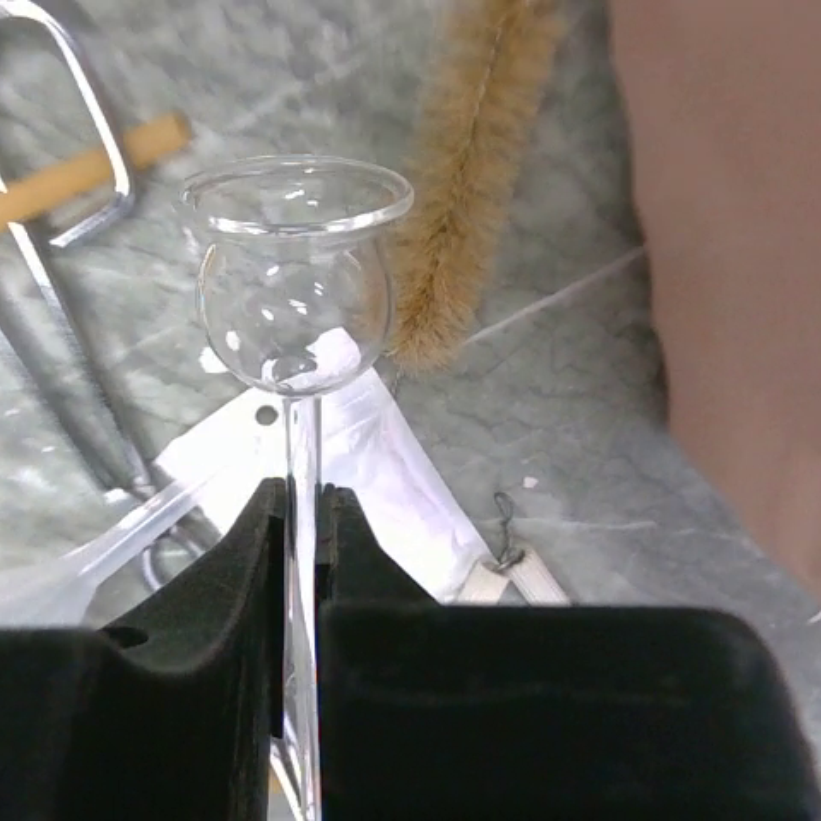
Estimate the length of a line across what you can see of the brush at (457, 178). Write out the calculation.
Real size ≈ 2.7 cm
Endpoints: (410, 164), (511, 195)
Size in the image = sqrt((511 - 410)^2 + (195 - 164)^2) = 106 px
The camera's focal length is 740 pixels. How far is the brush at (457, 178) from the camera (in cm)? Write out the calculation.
Distance from the camera = focal length * real size / size in the image = 740 * 2.7 / 106 = 18.8 cm
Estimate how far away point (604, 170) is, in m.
0.19
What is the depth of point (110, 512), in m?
0.20
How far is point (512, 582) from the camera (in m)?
0.22
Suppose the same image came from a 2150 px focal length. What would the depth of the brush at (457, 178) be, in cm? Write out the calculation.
Distance from the camera = focal length * real size / size in the image = 2150 * 2.7 / 106 = 54.8 cm
